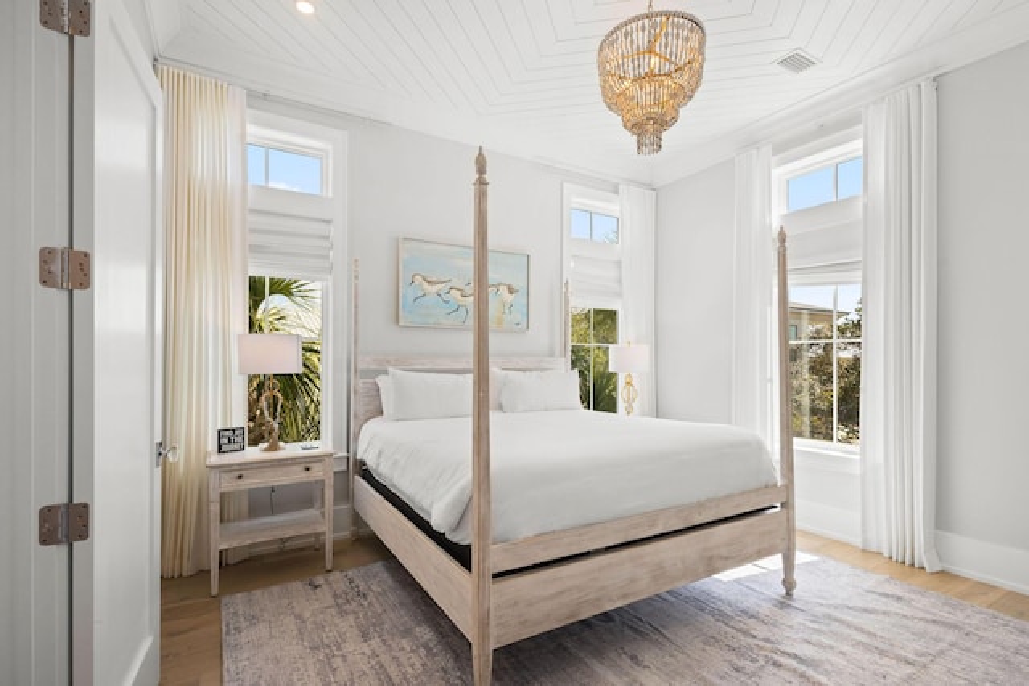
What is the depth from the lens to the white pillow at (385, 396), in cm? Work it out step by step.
Opposite edges: (381, 374), (391, 419)
Physical size parallel to the image plane: about 31.8 cm
Size in the image = sqrt((391 - 381)^2 + (419 - 374)^2) = 46 px
Focal length: about 500 px
Distance = focal length * physical size / size in the image = 500 * 31.8 / 46 = 345.7 cm
